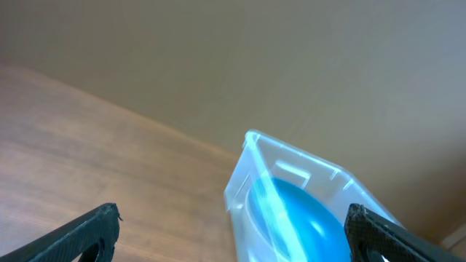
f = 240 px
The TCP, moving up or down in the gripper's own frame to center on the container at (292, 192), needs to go 0.252m down.
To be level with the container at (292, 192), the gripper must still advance 0.308m.
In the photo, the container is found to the right of the gripper.
